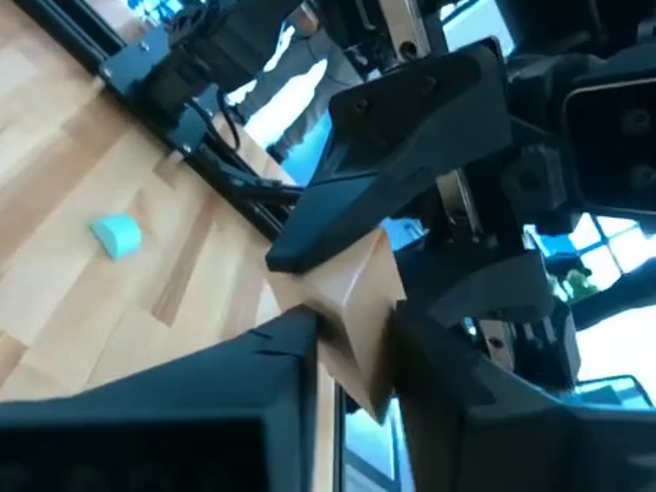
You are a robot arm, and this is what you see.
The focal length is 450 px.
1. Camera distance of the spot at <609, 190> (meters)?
0.150 meters.
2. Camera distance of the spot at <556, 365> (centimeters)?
18.3 centimeters.
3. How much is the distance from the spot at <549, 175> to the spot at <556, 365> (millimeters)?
81 millimeters.
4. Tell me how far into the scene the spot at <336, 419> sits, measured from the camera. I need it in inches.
20.0 inches.
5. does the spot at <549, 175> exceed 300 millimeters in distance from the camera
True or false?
False.
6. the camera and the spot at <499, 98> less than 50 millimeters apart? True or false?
False.
